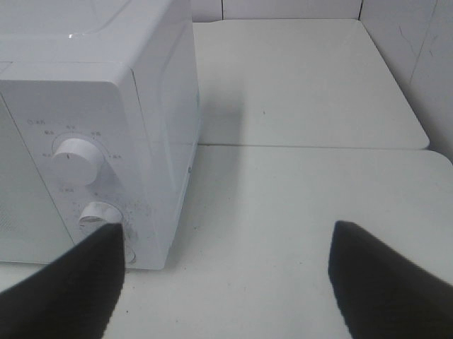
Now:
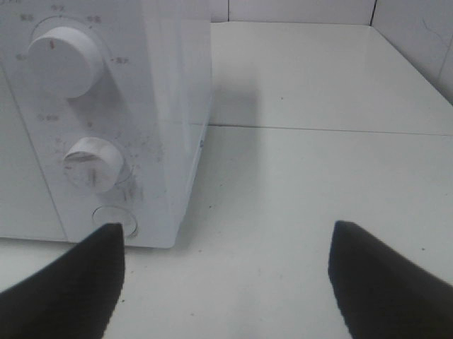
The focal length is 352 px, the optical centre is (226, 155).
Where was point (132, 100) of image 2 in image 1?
[125, 180]
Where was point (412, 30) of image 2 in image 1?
[390, 36]
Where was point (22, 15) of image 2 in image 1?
[45, 131]
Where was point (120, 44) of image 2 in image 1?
[115, 148]
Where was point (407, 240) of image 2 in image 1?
hidden
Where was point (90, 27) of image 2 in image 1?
[93, 139]
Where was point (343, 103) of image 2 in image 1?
[318, 117]
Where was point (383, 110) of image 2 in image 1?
[353, 124]
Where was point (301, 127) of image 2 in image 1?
[278, 145]
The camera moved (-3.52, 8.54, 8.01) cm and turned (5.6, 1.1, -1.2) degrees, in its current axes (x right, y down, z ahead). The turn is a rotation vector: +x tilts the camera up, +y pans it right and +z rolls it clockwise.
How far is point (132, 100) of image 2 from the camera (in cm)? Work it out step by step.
In image 1: (125, 180)
Lens distortion: small
With the camera's turn undone = (125, 180) rotated by (-5.6, -1.1, 1.2) degrees = (116, 213)
Parallax in y = 213 - 100 = 113 px
Pixels from centre = 213 - 155 = 58 px
Depth = (focal length × move down - pixels from centre × move ahead) / parallax = (352 × 8.54 - 58 × 8.01) / 113 = (3006.08 - 464.58) / 113 = 2541.5 / 113 = 22.5 cm
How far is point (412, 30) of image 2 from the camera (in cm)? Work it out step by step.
In image 1: (390, 36)
Lens distortion: small
With the camera's turn undone = (390, 36) rotated by (-5.6, -1.1, 1.2) degrees = (380, 77)
Parallax in y = 77 - 30 = 47 px
Pixels from centre = 77 - 155 = -78 px
Depth = (focal length × move down - pixels from centre × move ahead) / parallax = (352 × 8.54 - (-78) × 8.01) / 47 = (3006.08 - (-624.78)) / 47 = 3630.86 / 47 = 77.3 cm
